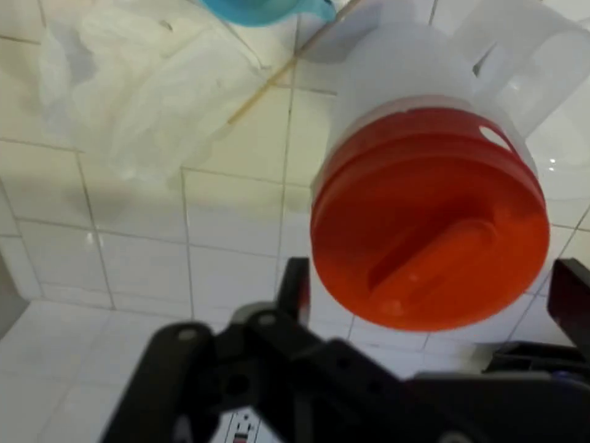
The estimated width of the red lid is 11 centimetres.
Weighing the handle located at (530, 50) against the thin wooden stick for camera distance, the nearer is the handle.
